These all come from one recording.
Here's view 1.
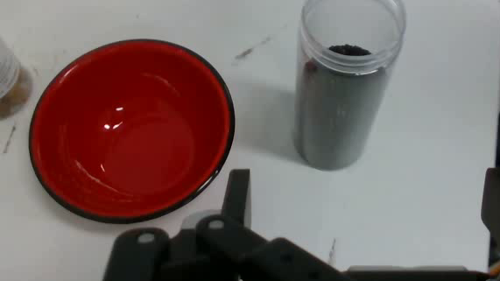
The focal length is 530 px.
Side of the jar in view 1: right.
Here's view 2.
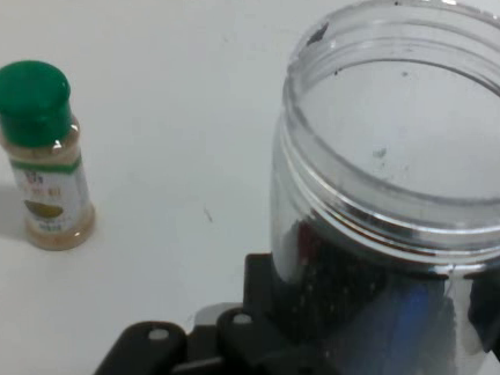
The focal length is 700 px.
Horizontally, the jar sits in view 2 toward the left.
